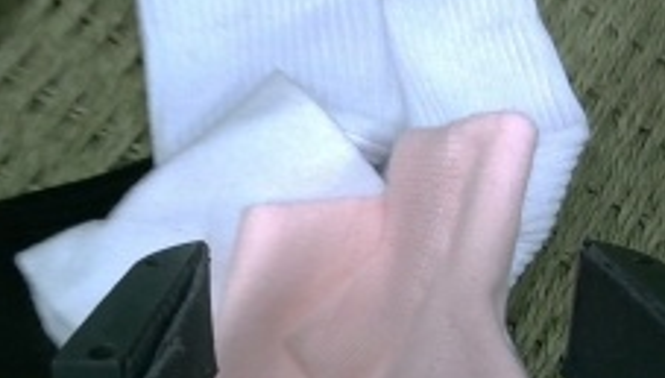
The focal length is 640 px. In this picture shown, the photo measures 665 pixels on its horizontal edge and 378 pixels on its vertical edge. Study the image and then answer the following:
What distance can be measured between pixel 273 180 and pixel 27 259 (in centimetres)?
6.3

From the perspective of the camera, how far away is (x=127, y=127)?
18.7cm

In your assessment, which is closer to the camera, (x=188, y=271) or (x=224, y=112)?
(x=188, y=271)

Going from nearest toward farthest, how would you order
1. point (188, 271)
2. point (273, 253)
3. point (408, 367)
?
point (188, 271)
point (408, 367)
point (273, 253)

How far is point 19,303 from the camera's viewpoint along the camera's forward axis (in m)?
0.161

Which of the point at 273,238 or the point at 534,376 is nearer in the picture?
the point at 273,238

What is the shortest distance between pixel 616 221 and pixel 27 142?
176mm

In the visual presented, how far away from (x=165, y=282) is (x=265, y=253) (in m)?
0.057

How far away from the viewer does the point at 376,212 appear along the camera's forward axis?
0.148 metres

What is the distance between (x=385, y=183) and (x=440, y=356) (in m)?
0.048

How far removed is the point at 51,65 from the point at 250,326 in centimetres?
10.6

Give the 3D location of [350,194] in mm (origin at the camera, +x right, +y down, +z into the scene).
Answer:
(4, 2, 154)

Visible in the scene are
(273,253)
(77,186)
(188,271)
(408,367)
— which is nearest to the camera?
(188,271)

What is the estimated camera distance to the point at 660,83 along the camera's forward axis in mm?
206

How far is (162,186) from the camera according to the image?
0.156 m

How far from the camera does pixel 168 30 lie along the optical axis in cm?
18.6

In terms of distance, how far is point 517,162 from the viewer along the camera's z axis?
130mm

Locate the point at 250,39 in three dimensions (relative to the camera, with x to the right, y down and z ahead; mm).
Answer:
(-24, -42, 186)

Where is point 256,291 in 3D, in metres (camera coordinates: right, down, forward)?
(-0.017, 0.023, 0.140)

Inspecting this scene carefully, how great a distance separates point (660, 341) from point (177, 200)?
112 millimetres

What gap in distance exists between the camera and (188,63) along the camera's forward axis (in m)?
0.184

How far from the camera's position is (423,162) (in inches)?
5.49

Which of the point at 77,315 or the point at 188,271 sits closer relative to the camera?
the point at 188,271
